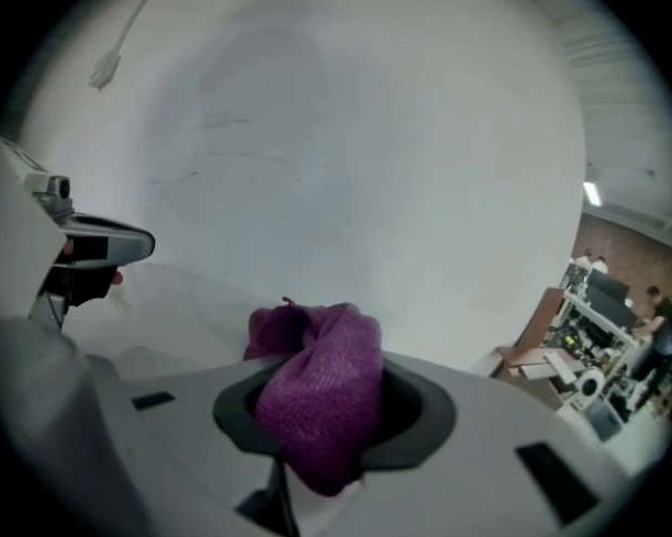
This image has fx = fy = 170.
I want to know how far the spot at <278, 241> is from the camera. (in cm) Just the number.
27.6
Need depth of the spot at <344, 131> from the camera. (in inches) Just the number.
8.6
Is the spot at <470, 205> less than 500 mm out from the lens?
Yes.
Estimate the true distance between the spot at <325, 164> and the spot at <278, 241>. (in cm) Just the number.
15.0
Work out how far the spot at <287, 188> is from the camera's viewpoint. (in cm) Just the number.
24.5
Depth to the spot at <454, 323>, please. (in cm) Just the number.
40.5
